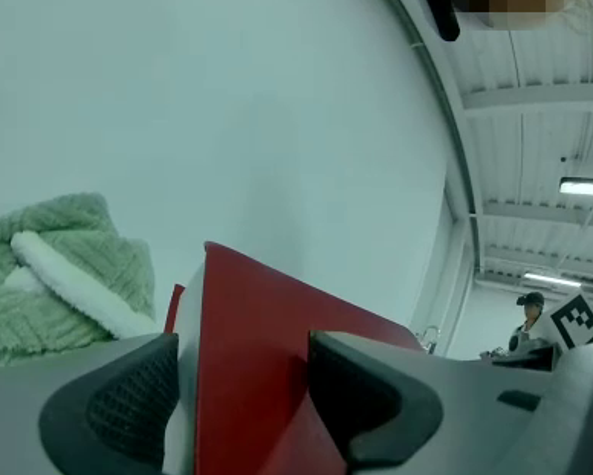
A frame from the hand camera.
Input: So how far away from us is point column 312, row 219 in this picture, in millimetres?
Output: I'd say 735 millimetres.
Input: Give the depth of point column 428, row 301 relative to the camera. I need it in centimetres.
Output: I'd say 281.6 centimetres.
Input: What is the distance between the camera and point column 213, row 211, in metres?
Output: It's roughly 0.492 metres from the lens.
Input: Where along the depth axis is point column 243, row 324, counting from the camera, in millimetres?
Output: 102 millimetres.
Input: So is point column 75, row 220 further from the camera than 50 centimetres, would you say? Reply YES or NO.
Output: NO.
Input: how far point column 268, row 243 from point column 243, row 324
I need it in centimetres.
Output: About 51.7 centimetres.
